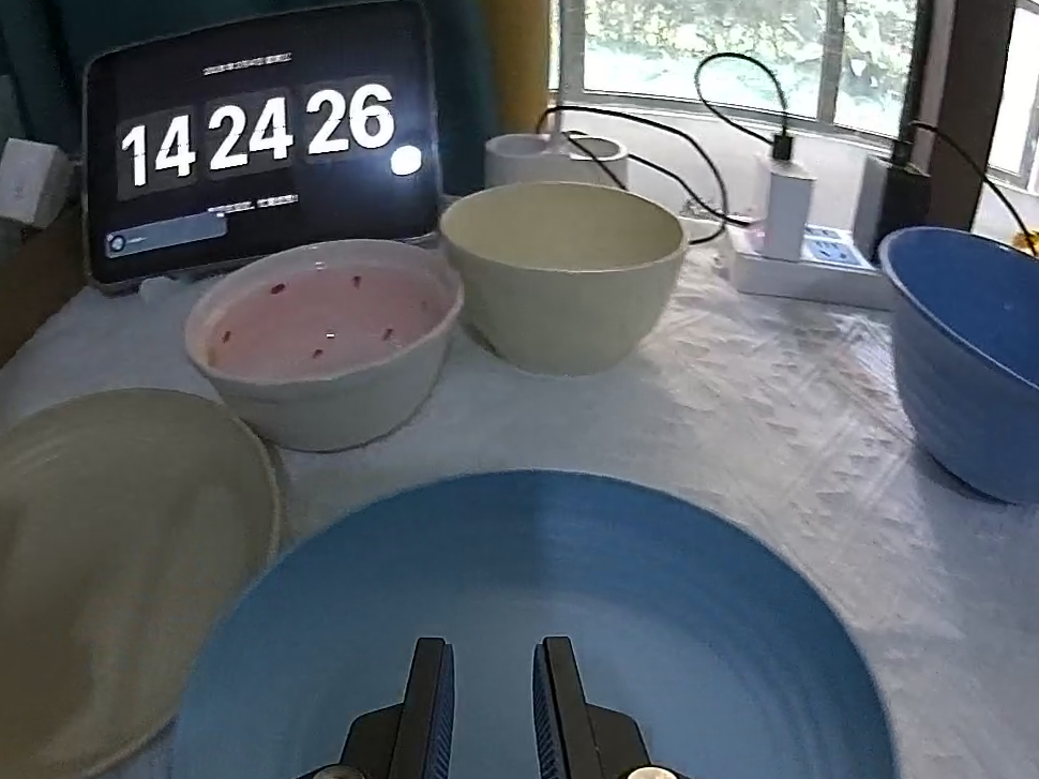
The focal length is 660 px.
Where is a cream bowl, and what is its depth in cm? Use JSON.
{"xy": [567, 273], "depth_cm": 26.0}
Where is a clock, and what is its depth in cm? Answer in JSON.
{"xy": [240, 143], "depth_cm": 37.3}
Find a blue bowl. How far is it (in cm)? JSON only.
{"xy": [1032, 389], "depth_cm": 17.3}
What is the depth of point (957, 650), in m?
0.20
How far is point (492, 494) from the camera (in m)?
0.22
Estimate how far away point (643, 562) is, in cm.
21.8
